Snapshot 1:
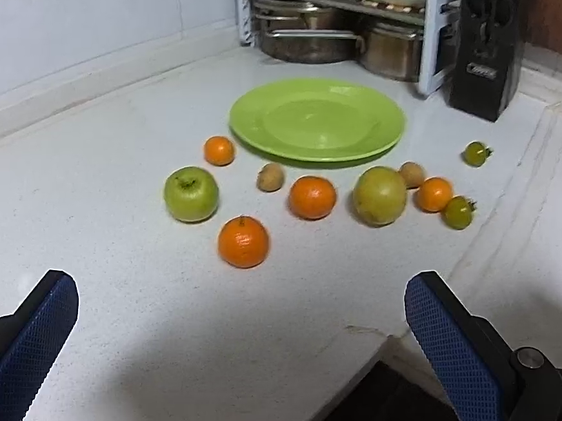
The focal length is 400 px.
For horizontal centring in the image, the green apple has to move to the right.
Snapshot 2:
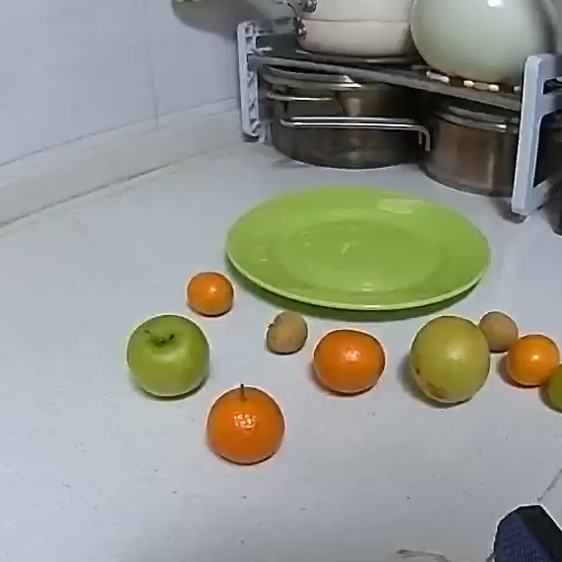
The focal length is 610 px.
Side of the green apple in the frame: left.
